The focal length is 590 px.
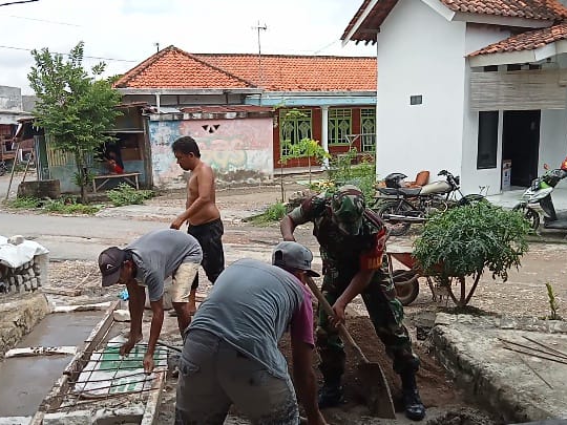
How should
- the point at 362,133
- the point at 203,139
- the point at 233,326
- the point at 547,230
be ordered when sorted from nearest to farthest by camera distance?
the point at 233,326
the point at 547,230
the point at 203,139
the point at 362,133

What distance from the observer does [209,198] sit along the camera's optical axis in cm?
529

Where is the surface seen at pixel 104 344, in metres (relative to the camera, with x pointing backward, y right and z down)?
(-4.83, -1.47, 1.09)

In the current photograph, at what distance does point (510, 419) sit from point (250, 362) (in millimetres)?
1961

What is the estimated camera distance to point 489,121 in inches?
478

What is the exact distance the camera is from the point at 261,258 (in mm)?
8963

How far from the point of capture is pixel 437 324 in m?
4.88

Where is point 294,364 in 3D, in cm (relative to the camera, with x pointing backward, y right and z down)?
(-275, 5, 71)

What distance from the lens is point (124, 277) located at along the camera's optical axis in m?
3.61

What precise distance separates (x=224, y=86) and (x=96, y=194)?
5.81 meters

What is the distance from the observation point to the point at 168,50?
20.7 meters

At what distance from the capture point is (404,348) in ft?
12.4

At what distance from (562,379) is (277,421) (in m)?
2.21

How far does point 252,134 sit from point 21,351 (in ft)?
44.2

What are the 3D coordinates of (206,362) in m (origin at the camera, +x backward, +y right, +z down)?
(-2.47, -0.32, 0.63)

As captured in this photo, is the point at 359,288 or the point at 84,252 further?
the point at 84,252

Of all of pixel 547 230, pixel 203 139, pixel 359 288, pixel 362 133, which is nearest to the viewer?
pixel 359 288

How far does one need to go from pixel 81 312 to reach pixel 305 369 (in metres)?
4.07

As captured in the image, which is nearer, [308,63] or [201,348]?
[201,348]

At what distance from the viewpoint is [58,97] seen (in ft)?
49.3

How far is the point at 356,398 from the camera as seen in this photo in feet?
13.0

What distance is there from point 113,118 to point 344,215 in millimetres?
13660
